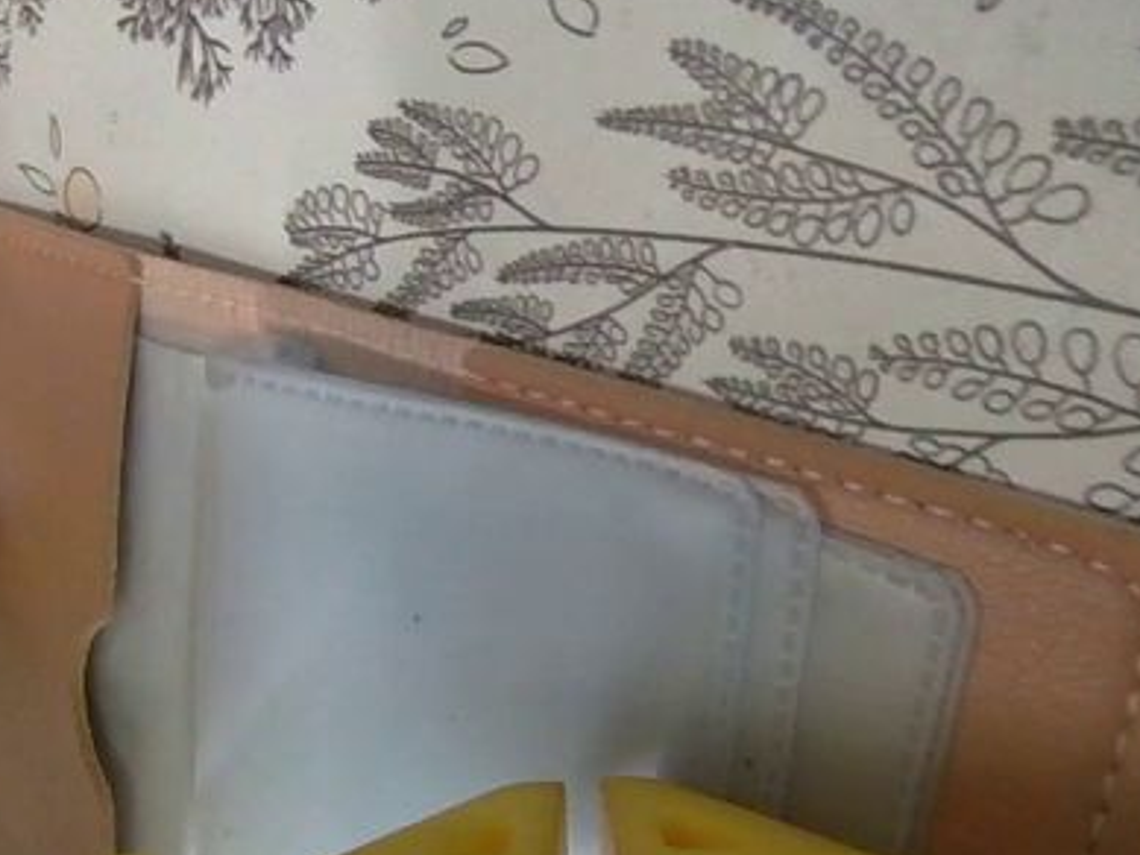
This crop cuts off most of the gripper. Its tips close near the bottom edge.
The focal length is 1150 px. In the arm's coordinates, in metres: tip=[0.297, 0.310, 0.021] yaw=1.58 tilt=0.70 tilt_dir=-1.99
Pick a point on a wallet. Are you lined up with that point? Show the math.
Wallet: pixel (1091, 698)
Where the gripper would land if it went straight down: (625, 807)
Offset right in the picture: about 0.036 m
Offset up in the picture: about 0.020 m
Picture right, in the arm's axes = (cos(yaw), sin(yaw)) = (cos(1.58), sin(1.58)) = (-0.009, 1.000)
Picture up, in the arm's axes = (-sin(yaw), cos(yaw)) = (-1.000, -0.009)
Move = offset right * picture right + offset up * picture up = 0.036 * (-0.009, 1.000) + 0.020 * (-1.000, -0.009) = (-0.020, 0.036) m
Goal = tip + move = (0.297, 0.310) + (-0.020, 0.036) = (0.277, 0.346) m
Length of the move = sqrt((-0.020)^2 + 0.036^2) = 0.041 m
Lined up (within 0.02 m)? 0.041 >= 0.02, so no
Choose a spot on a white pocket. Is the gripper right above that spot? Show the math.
White pocket: pixel (479, 610)
Where the gripper would land if it went straight down: (625, 807)
Offset right in the picture: about -0.014 m
Offset up in the picture: about 0.016 m
Picture right, in the arm's axes = (cos(yaw), sin(yaw)) = (cos(1.58), sin(1.58)) = (-0.009, 1.000)
Picture up, in the arm's axes = (-sin(yaw), cos(yaw)) = (-1.000, -0.009)
Move = offset right * picture right + offset up * picture up = -0.014 * (-0.009, 1.000) + 0.016 * (-1.000, -0.009) = (-0.016, -0.014) m
Goal = tip + move = (0.297, 0.310) + (-0.016, -0.014) = (0.281, 0.296) m
Length of the move = sqrt((-0.016)^2 + (-0.014)^2) = 0.021 m
Lined up (within 0.02 m)? 0.021 >= 0.02, so no
